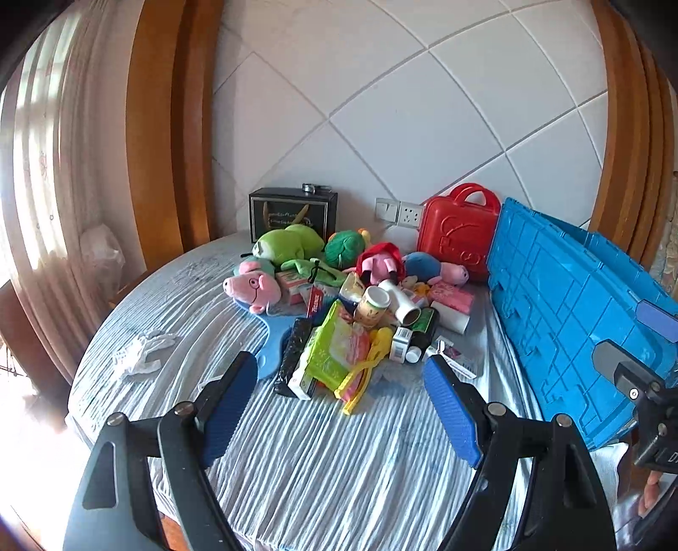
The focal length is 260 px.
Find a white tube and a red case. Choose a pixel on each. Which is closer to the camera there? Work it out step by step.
White tube: at (403, 308), depth ≈ 47.9 cm
Red case: at (457, 228), depth ≈ 65.9 cm
Compare the depths: 47.9 < 65.9
Answer: white tube
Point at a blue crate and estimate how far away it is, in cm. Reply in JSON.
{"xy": [542, 268], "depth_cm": 37.2}
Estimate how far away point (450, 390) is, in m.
0.09
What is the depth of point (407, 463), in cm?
30.6
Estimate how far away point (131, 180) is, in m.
0.77
